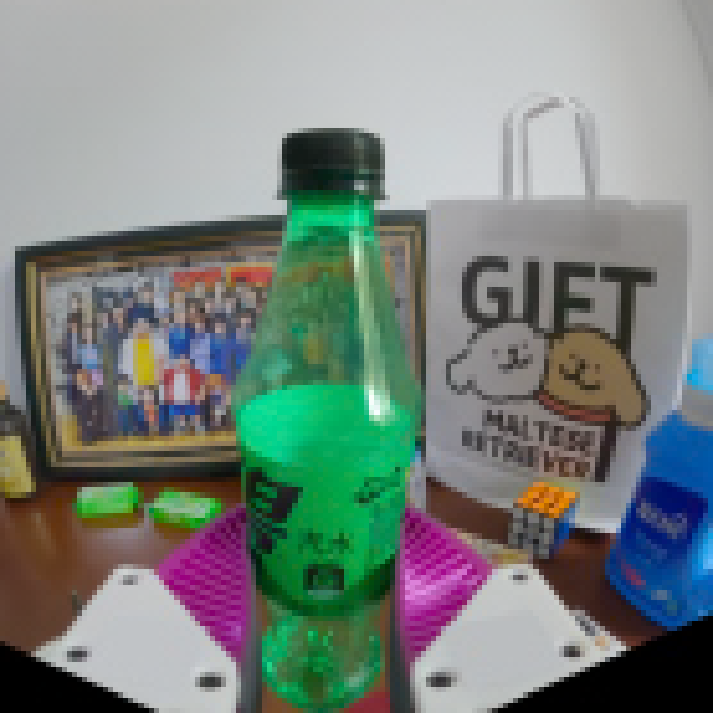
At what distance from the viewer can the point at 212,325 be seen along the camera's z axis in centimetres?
59.0

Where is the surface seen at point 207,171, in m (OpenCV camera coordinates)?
(-0.212, -0.266, 0.584)

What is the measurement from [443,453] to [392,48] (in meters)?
0.613

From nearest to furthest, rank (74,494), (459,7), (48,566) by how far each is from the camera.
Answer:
(48,566), (74,494), (459,7)

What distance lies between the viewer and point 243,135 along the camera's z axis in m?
0.582

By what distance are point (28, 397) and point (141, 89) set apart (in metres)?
0.488

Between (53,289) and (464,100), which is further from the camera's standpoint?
(464,100)

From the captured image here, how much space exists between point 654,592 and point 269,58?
81.0 centimetres

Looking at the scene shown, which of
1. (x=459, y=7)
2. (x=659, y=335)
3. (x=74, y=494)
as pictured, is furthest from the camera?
(x=459, y=7)

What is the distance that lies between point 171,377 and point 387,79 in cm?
55.3

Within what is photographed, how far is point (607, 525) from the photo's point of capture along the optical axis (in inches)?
15.83

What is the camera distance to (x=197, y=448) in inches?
23.31

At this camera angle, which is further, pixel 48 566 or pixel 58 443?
pixel 58 443

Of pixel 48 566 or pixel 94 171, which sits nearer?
pixel 48 566

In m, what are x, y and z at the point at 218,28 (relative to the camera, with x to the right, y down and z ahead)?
(-0.204, -0.503, 0.528)

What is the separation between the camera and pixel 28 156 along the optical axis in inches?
19.94

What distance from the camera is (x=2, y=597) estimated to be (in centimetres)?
29.6

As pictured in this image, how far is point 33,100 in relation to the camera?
48.3 centimetres

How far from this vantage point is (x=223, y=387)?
0.596 meters

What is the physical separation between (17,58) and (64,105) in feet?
0.536

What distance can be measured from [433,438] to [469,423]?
5.9 cm

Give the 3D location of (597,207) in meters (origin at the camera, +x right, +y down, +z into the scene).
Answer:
(0.230, -0.135, 0.362)

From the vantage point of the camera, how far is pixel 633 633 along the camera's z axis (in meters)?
0.270
